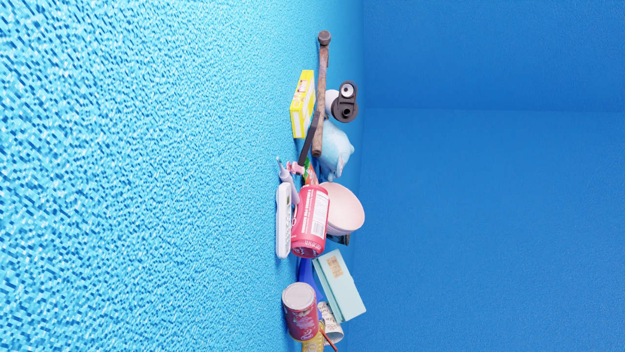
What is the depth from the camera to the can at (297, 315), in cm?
90.6
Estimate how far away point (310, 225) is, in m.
0.894
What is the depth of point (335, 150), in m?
1.103
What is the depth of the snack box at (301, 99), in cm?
94.0
